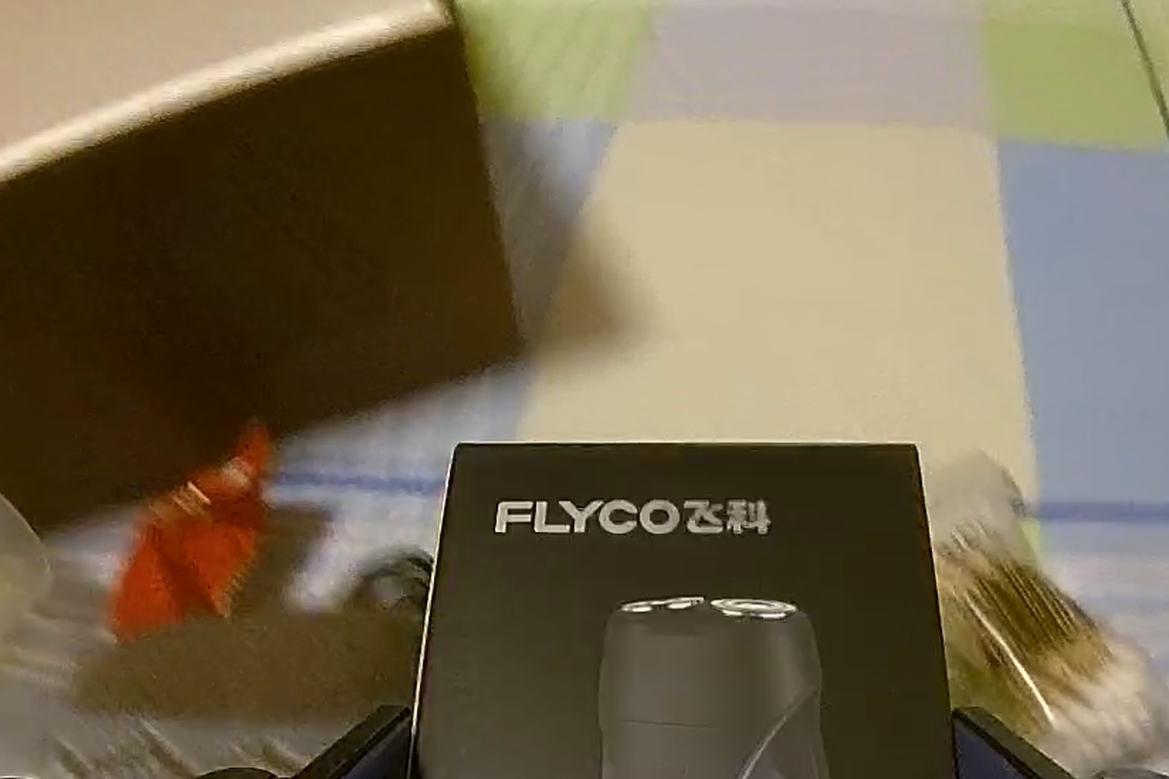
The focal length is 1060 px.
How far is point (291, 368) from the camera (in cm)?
28.3
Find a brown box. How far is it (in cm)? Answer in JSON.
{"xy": [87, 199], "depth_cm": 21.5}
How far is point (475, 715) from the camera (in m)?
0.132
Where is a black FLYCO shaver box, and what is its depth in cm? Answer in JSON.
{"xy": [684, 710], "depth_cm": 13.1}
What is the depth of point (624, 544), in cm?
14.7
